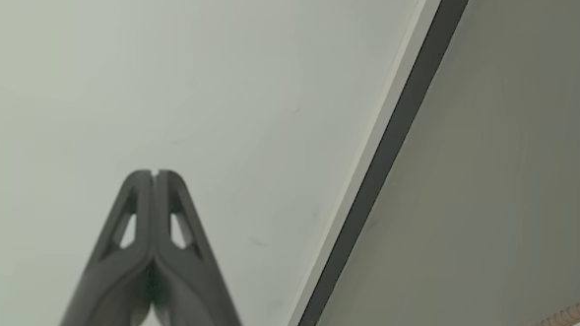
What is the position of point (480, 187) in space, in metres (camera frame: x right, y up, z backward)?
(0.243, -0.032, -0.721)

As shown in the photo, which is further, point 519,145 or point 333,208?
point 333,208

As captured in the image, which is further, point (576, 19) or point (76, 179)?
point (76, 179)

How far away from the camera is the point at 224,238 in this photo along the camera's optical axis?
0.890 meters

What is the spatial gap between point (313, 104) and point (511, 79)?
25.5cm

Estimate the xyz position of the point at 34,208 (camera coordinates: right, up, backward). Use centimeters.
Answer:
(-42.2, -7.8, -74.0)

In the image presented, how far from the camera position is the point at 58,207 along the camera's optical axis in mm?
752

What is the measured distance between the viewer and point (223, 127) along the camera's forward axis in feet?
2.485

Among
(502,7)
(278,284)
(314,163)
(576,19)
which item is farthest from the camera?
(278,284)

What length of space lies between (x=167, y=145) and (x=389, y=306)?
1.510 ft

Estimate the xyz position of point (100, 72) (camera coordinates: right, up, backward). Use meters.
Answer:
(-0.265, 0.130, -0.648)

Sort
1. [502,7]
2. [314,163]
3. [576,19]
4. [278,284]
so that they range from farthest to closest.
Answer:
1. [278,284]
2. [314,163]
3. [502,7]
4. [576,19]

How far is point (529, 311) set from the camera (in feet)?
2.095

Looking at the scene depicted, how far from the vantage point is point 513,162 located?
0.677 m

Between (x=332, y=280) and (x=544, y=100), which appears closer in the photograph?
(x=544, y=100)

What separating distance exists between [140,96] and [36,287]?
0.449 metres

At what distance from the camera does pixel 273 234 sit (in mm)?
918

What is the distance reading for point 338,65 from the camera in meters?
0.756

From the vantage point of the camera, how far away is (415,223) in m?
0.834

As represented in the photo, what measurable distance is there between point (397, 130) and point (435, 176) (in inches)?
3.78

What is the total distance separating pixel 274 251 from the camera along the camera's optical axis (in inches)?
37.09

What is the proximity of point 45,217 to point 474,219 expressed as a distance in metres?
0.648

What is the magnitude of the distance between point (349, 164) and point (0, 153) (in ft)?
1.882
